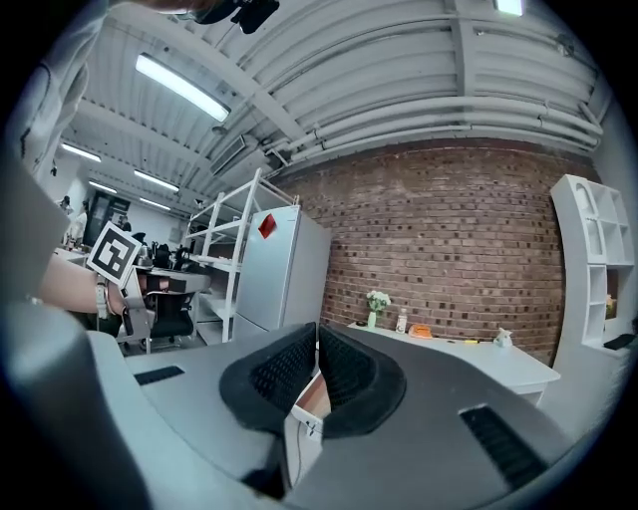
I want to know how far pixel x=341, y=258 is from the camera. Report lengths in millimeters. 1377 millimeters.
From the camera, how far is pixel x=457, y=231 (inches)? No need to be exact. Roughly 35 inches from the viewpoint.
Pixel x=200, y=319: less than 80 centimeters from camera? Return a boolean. false
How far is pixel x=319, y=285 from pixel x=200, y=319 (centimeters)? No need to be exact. Looks like 177 centimeters.
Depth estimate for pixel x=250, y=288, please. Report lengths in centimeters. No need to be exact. Approximately 102 centimeters.
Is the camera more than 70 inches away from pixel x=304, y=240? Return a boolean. false
